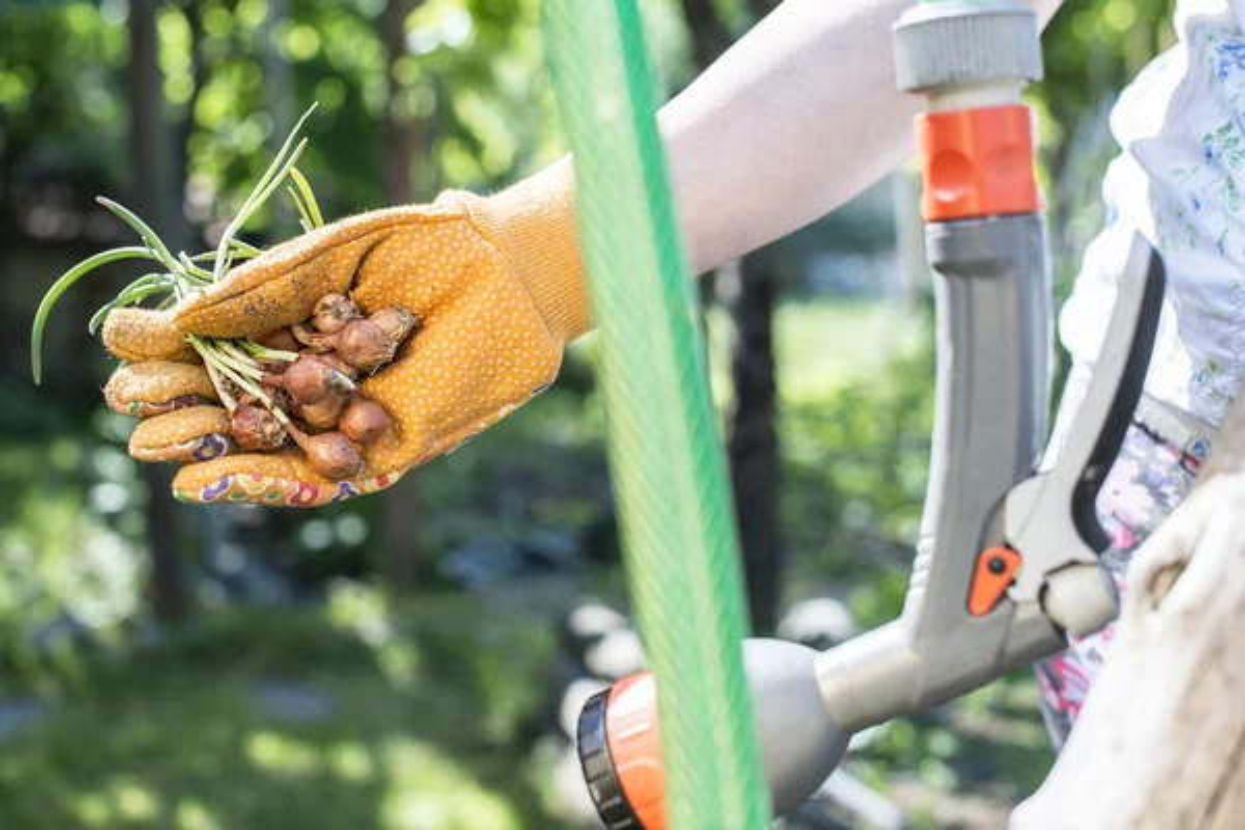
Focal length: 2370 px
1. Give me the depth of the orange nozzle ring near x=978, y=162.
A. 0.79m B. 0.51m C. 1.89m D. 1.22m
A.
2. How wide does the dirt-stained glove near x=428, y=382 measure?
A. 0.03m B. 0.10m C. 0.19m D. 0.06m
B.
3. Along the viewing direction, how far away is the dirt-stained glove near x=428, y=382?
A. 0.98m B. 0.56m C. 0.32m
A.
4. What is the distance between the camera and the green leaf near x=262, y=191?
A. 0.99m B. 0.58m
A.
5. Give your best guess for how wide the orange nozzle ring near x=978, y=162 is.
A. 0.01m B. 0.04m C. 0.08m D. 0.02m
B.
